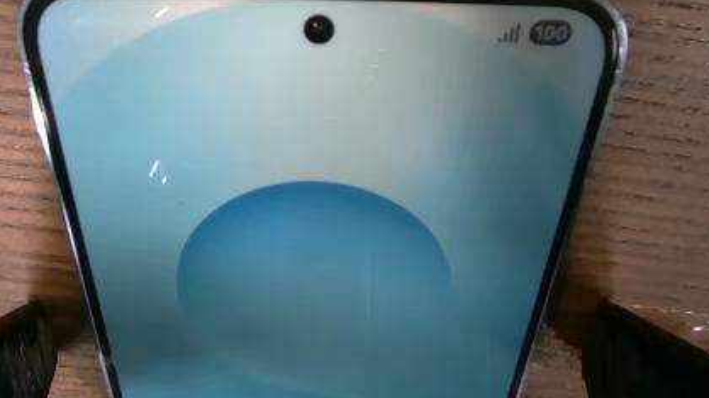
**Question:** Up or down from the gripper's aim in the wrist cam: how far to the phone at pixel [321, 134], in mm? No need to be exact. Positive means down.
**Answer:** -42

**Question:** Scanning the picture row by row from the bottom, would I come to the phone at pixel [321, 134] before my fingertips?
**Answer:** no

